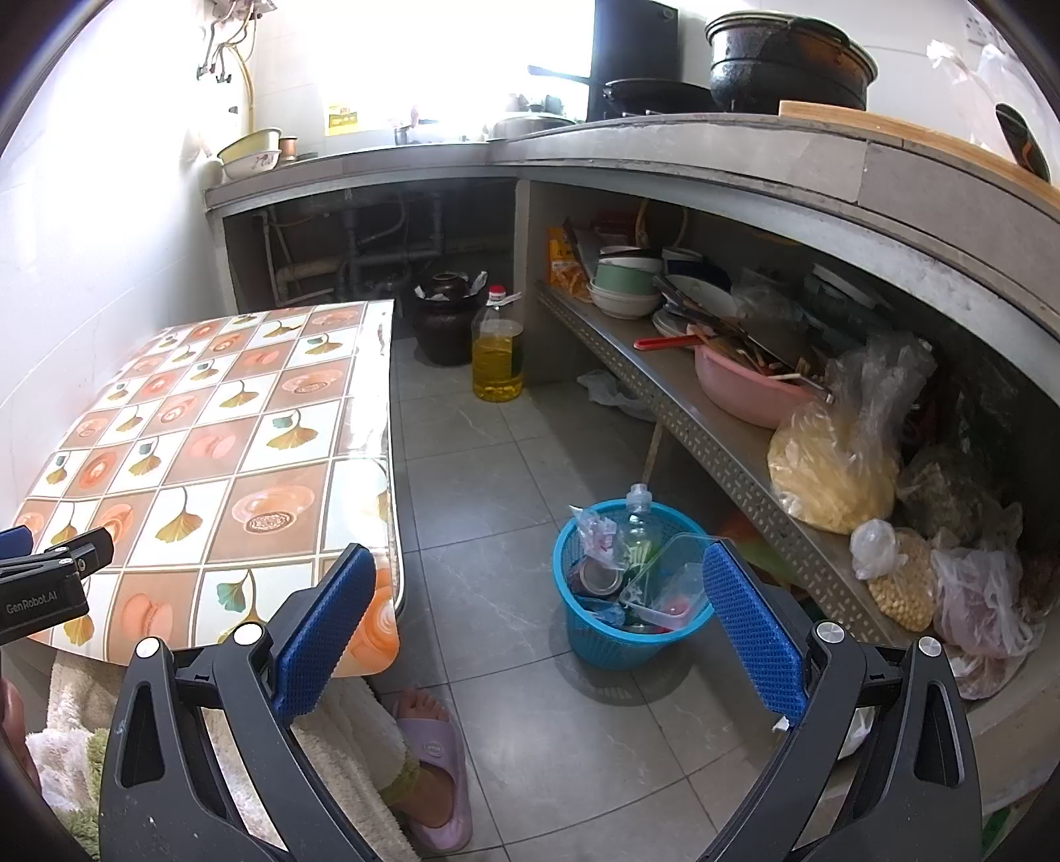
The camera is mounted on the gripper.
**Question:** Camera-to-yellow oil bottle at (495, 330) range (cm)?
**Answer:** 112.1

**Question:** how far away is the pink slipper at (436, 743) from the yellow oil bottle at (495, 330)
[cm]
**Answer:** 100.0

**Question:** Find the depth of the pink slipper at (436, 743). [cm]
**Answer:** 41.1

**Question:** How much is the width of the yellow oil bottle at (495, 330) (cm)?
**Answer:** 14.6

